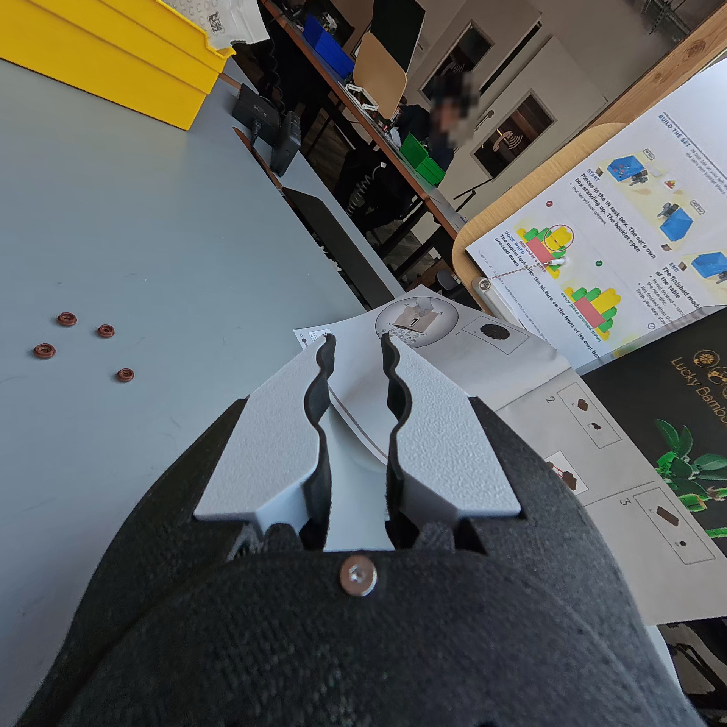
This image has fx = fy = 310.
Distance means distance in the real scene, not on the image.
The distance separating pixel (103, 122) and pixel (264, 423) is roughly 37.6 cm.
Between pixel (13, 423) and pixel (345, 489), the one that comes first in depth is pixel (13, 423).
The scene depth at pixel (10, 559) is 11.8 cm.
